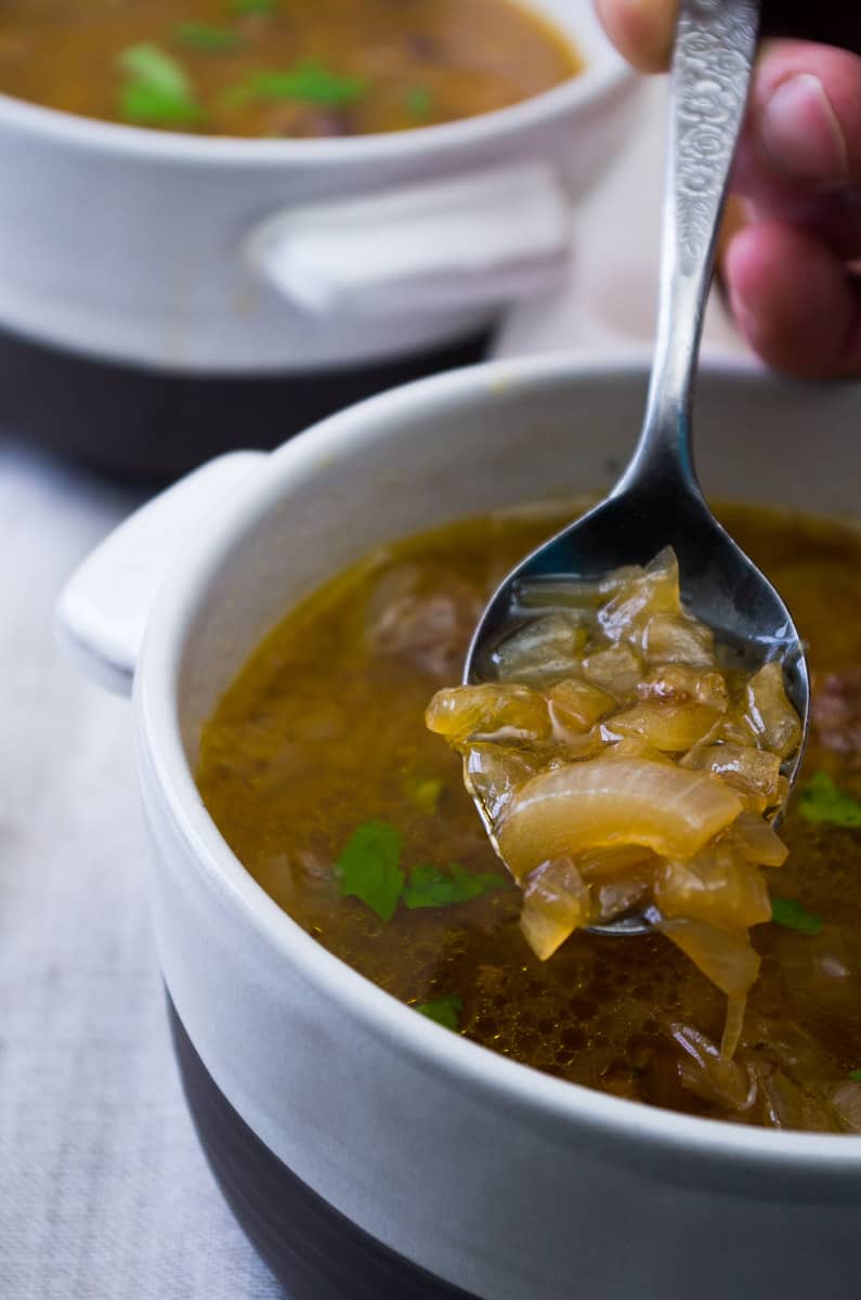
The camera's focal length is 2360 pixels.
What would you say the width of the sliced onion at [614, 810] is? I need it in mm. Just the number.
10
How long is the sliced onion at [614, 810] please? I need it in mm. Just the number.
27
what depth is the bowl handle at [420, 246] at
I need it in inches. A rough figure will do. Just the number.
16
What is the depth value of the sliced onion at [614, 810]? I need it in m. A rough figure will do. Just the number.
0.27
